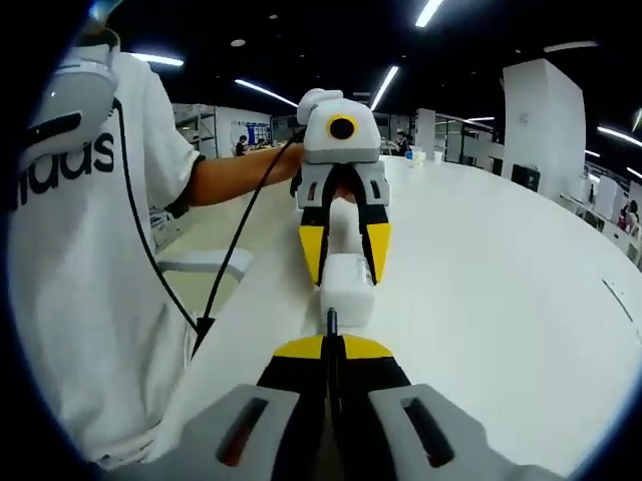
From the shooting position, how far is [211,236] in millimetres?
2095

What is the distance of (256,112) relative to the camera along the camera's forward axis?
563.1cm

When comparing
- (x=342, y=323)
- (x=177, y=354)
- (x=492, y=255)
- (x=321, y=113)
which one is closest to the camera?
(x=342, y=323)

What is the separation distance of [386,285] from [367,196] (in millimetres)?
89

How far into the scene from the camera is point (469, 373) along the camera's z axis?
0.11 metres

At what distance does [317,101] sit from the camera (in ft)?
0.62

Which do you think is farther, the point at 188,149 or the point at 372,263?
the point at 188,149

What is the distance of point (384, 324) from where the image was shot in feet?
0.52

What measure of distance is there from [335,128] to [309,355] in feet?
0.63

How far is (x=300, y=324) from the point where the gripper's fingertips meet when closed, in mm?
49

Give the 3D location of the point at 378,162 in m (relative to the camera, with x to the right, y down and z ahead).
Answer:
(0.053, -0.095, 0.226)

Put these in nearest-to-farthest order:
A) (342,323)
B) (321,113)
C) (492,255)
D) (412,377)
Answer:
1. (412,377)
2. (342,323)
3. (321,113)
4. (492,255)

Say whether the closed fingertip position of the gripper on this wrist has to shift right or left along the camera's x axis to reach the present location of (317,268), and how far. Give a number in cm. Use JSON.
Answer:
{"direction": "left", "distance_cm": 2.4}

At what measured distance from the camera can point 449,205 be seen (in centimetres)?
44.3

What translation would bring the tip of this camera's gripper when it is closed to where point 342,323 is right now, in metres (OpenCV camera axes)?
(-0.004, 0.004, 0.026)

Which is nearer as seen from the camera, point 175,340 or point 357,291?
point 357,291

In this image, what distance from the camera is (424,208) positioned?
41.2cm

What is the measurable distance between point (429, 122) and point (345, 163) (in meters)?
7.55

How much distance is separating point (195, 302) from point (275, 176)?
4.179 feet

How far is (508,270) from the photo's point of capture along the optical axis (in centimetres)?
21.1

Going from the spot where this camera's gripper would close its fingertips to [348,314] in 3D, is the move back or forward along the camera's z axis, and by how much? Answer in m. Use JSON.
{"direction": "forward", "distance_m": 0.022}

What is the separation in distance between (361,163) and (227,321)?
0.21m

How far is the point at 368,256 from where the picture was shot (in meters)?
0.19

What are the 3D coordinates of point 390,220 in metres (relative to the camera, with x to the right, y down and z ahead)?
(0.098, -0.041, 0.346)

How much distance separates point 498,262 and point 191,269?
0.55 m

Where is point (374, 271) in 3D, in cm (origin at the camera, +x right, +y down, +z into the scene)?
(3.5, 2.2, 17.3)

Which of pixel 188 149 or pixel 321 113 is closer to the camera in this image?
pixel 321 113
